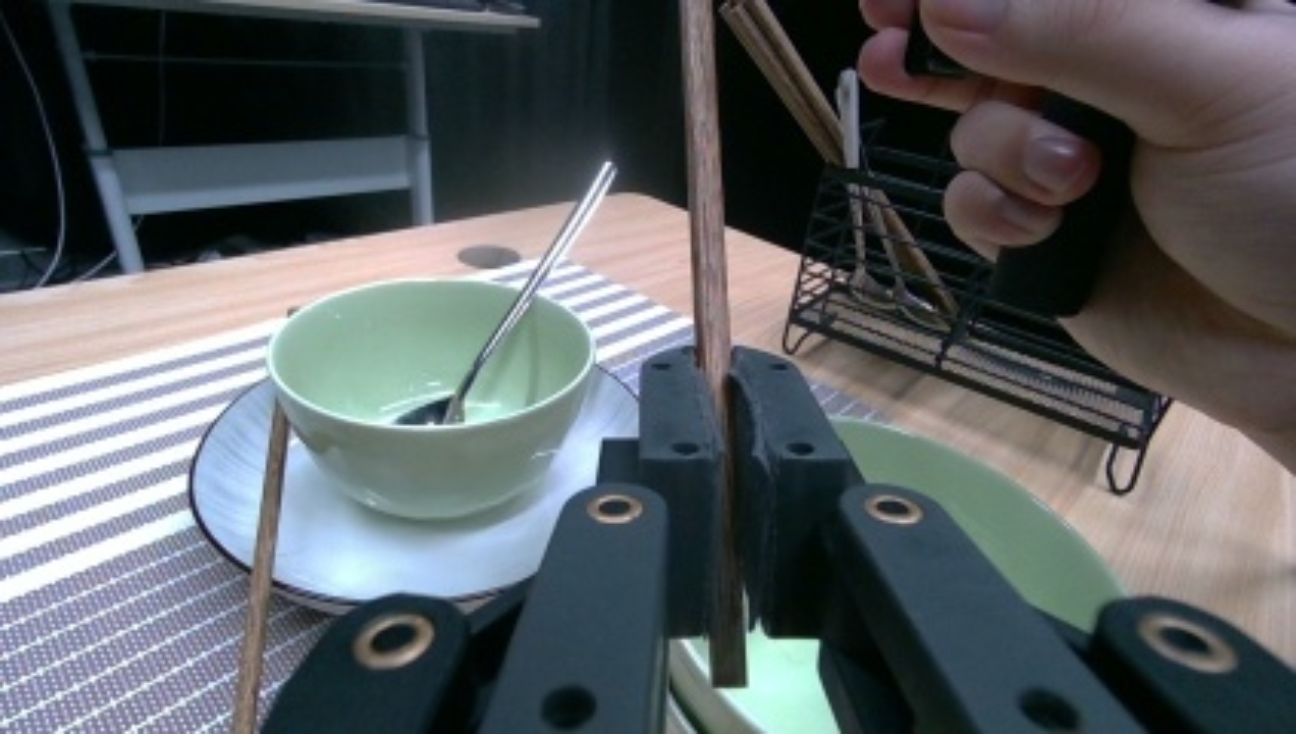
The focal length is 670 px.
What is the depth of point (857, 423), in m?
0.217
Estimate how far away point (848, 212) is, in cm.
40.2
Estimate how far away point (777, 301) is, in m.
0.523
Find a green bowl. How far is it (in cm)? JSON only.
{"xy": [371, 356], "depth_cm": 29.3}
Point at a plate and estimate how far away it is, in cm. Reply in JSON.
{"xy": [359, 555], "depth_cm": 24.6}
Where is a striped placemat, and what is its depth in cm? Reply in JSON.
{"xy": [123, 594], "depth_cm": 22.7}
